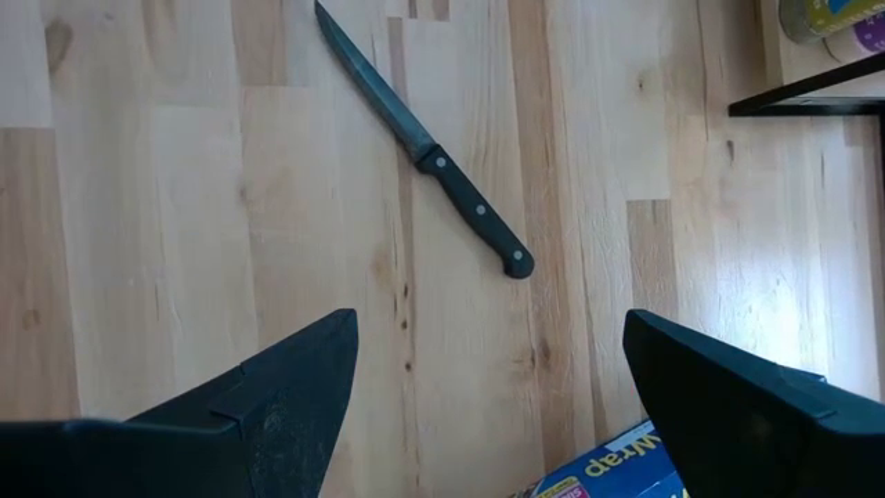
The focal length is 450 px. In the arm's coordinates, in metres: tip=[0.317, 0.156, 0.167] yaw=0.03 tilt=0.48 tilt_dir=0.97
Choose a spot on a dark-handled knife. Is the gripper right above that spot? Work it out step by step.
Dark-handled knife: pixel (432, 159)
Spot straight below the gripper: (384, 284)
Error right in the image ~ 0.028 m
Error up in the image ~ 0.078 m
Image right, in the arm's axes = (cos(yaw), sin(yaw)) = (cos(0.03), sin(0.03)) = (1.000, 0.030)
Image up, in the arm's axes = (-sin(yaw), cos(yaw)) = (-0.030, 1.000)
Move = error right * image right + error up * image up = 0.028 * (1.000, 0.030) + 0.078 * (-0.030, 1.000) = (0.026, 0.079) m
Goal = tip + move = (0.317, 0.156) + (0.026, 0.079) = (0.343, 0.235) m
Length of the move = sqrt(0.026**2 + 0.079**2) = 0.083 m
Lined up (within 0.02 m)? 0.083 >= 0.02, so no
